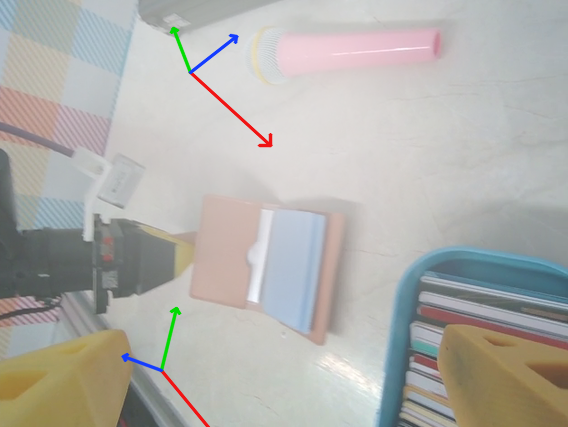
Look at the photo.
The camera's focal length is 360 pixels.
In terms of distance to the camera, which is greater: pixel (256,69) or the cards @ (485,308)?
pixel (256,69)

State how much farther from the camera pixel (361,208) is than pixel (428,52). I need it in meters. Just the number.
0.039

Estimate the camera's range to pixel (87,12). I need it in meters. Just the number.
0.630

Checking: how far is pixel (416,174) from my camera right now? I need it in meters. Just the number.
0.258

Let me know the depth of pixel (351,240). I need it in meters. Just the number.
0.288

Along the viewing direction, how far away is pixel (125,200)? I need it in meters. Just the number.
0.300

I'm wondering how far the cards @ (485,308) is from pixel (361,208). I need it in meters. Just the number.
0.115

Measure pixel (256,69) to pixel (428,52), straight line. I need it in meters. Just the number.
0.149

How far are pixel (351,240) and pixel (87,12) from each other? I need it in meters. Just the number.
0.658

